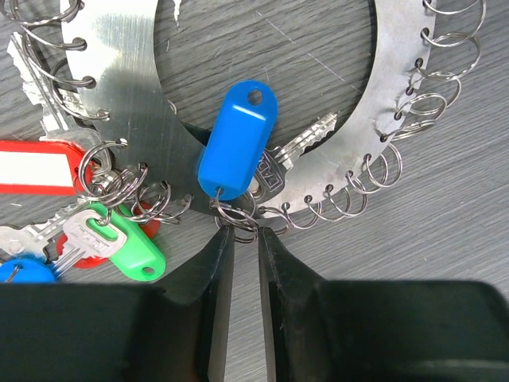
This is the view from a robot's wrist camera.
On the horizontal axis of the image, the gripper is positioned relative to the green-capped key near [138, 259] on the right.
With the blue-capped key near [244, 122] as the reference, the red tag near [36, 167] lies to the left in the picture.
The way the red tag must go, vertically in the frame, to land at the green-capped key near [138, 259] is down.
